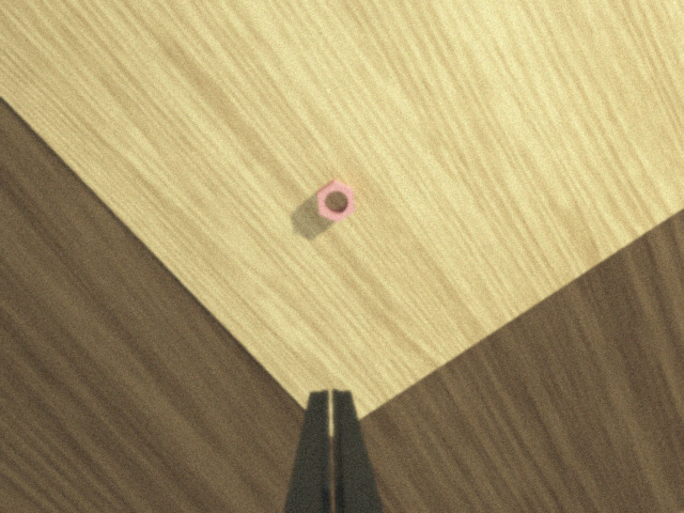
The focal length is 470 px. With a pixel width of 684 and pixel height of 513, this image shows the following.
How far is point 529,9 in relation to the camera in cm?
19.7

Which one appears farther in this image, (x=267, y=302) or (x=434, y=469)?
(x=434, y=469)

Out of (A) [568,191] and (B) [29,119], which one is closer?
(B) [29,119]

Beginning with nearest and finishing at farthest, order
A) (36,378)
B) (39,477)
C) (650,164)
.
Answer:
(650,164) → (36,378) → (39,477)

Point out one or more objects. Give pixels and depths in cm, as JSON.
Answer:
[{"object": "nut", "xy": [336, 213], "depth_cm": 21.5}]

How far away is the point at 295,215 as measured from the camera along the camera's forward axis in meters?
0.22

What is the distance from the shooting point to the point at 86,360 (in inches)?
9.53

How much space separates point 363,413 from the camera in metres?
0.26

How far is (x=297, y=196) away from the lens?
218mm

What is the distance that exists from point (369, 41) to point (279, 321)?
0.14m

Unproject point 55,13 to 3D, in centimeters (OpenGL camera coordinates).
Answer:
(-11.4, 9.7, -18.8)

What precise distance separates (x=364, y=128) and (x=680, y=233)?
16.8 cm

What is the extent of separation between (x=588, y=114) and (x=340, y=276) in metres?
0.14

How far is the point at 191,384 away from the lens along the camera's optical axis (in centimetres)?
25.0

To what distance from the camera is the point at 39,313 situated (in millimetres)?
232

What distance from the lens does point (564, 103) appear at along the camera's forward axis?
0.21 metres

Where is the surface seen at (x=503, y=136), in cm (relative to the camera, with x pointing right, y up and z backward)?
(7.4, 5.5, -21.4)

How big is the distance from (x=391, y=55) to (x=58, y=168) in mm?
155
